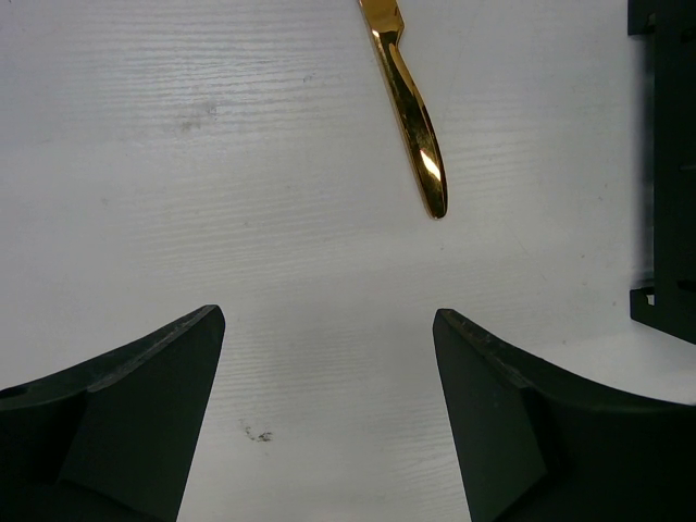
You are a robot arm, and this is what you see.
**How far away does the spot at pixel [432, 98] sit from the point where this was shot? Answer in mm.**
231 millimeters

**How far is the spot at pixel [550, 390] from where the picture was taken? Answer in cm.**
7.6 centimeters

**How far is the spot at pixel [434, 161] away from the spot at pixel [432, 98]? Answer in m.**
0.034 meters

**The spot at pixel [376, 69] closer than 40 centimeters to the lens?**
yep

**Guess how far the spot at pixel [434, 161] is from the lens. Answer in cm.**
23.3 centimeters

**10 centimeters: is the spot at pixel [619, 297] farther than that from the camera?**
yep

